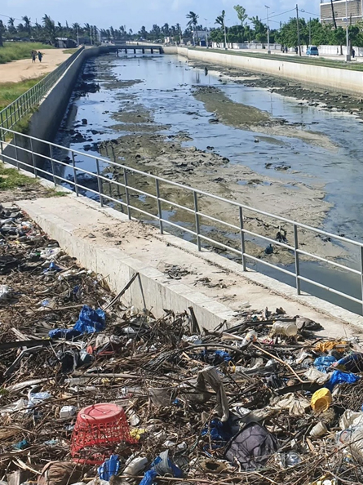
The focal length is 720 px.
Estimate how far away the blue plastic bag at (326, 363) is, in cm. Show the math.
Endpoints: (313, 361), (337, 361)
Actual size ≈ 22.0 cm
Size in the image = 337 − 313 = 24 px
Depth = focal length × actual size / size in the image = 720 × 22.0 / 24 = 660.0 cm
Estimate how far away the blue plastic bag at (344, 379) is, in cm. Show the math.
Endpoints: (326, 387), (357, 375)
Actual size ≈ 29.1 cm
Size in the image = √((357 − 326)² + (387 − 375)²) = 33 px
Depth = focal length × actual size / size in the image = 720 × 29.1 / 33 = 634.9 cm
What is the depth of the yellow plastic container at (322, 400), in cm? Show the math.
Endpoints: (321, 388), (321, 412)
Actual size ≈ 20.3 cm
Size in the image = 412 − 388 = 24 px
Depth = focal length × actual size / size in the image = 720 × 20.3 / 24 = 609.0 cm
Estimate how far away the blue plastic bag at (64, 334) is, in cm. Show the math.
Endpoints: (48, 334), (80, 333)
Actual size ≈ 36.9 cm
Size in the image = √((80 − 48)² + (334 − 333)²) = 32 px
Depth = focal length × actual size / size in the image = 720 × 36.9 / 32 = 830.2 cm
